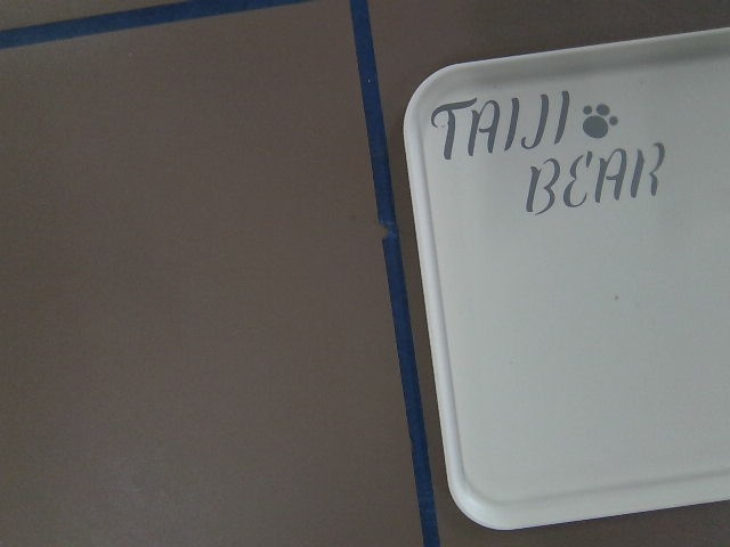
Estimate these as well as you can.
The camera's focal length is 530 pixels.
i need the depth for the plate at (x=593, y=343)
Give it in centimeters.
~31.2 cm

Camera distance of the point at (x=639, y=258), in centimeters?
~30.8 cm

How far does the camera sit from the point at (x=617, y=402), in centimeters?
~31.6 cm

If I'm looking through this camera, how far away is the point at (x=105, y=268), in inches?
~12.2 in

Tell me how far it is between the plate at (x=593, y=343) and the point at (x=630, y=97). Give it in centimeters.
~14.2 cm

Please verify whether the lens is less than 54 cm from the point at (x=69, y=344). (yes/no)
yes

